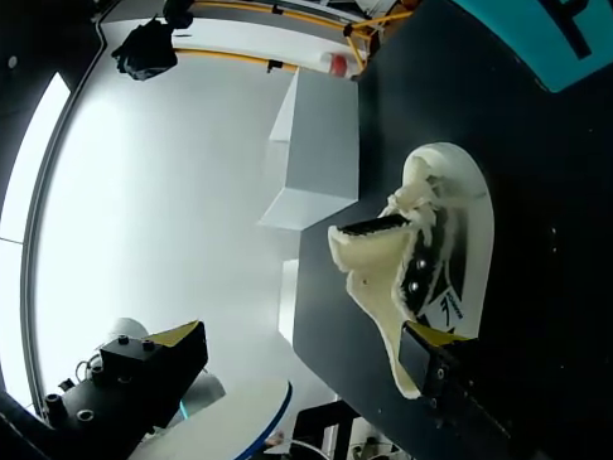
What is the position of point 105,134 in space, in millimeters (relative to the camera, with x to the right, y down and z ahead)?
(-1447, -699, 1420)

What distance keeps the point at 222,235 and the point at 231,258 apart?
15.8 centimetres

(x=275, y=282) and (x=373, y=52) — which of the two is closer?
(x=275, y=282)

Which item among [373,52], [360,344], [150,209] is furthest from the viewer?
[373,52]

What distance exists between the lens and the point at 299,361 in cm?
162.4

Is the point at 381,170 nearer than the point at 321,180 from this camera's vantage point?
Yes

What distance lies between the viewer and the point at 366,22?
157.1 cm

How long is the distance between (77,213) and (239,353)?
1.455 metres

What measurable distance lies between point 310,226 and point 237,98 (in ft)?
4.724

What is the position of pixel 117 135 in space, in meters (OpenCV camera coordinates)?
(-1.333, -0.677, 1.450)

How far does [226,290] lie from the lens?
61.14 inches

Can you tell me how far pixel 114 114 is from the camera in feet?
4.764

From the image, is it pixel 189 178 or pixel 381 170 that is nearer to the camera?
pixel 381 170

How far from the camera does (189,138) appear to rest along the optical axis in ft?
5.236

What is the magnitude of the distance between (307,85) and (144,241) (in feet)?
4.707

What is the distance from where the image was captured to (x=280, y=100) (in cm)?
180.6

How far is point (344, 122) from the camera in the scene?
0.511 meters

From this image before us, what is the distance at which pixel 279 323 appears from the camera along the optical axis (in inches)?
63.08

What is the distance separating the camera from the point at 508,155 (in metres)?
0.187

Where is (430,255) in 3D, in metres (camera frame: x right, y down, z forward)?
(0.098, 0.020, 0.194)

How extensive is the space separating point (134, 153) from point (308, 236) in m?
1.473

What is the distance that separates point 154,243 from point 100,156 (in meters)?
0.784

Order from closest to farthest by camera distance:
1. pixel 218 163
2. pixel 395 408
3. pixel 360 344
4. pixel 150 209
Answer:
pixel 395 408 < pixel 360 344 < pixel 150 209 < pixel 218 163
